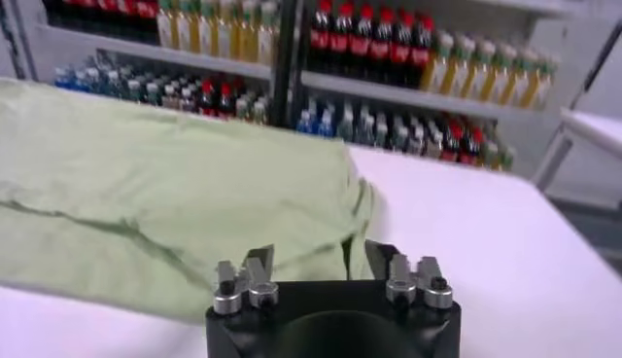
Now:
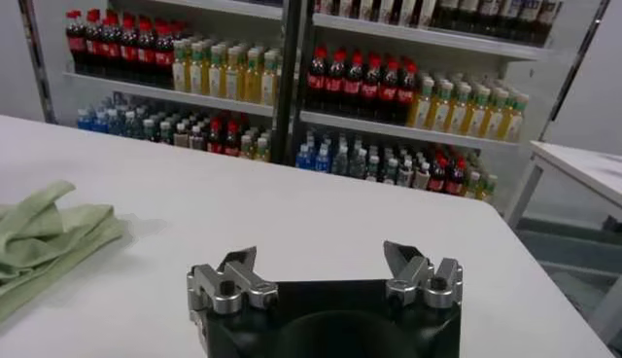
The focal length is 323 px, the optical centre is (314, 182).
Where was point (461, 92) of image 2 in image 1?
[483, 54]
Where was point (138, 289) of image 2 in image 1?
[58, 303]
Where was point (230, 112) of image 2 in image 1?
[224, 74]
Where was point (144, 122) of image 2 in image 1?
[129, 83]
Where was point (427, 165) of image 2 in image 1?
[439, 136]
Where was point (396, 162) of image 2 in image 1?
[405, 133]
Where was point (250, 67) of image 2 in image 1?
[245, 21]
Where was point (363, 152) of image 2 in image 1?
[371, 120]
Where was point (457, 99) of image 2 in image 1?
[478, 62]
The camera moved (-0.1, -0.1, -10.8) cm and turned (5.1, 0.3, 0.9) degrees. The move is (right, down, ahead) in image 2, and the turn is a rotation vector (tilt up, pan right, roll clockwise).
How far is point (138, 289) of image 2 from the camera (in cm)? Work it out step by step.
Same point in image 1: (58, 303)
Lens distortion: small
Without the rotation = (58, 303) rotated by (-5.1, -0.3, -0.9) degrees = (47, 342)
Shift in x = 47 - 138 = -91 px
Pixels from centre = 47 - 314 = -267 px
Depth = (focal length × move right - pixels from centre × move ahead) / shift = (323 × (-0.1) - (-267) × (-10.8)) / (-91) = (-32.3 - 2883.6) / (-91) = -2915.9 / (-91) = 32.0 cm
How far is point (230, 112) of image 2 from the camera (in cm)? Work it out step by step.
Same point in image 1: (224, 74)
Lens distortion: small
Without the rotation = (224, 74) rotated by (-5.1, -0.3, -0.9) degrees = (223, 106)
Shift in x = 223 - 230 = -7 px, too small to triangulate
Depth ≈ 151.5 cm
